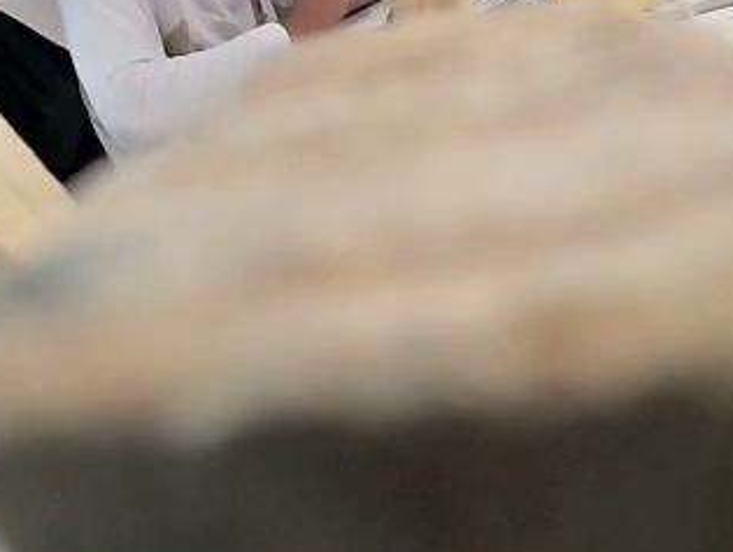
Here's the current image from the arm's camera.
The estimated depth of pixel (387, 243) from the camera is 6.1 centimetres.
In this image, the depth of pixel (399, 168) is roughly 7.3 centimetres.
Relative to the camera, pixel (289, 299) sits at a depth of 5.5 centimetres.
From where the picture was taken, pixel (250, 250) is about 6.3 centimetres away.
